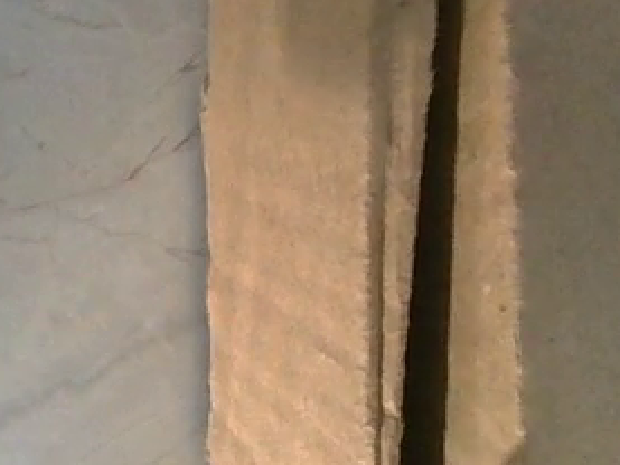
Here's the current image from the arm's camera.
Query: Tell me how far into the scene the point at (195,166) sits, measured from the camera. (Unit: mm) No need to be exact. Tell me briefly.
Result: Around 141 millimetres.
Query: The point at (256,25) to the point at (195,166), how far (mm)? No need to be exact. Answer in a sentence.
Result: The distance is about 28 millimetres.
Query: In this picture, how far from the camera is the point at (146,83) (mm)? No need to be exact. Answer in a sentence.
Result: The point at (146,83) sits about 134 millimetres away.
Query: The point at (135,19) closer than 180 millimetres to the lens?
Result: yes
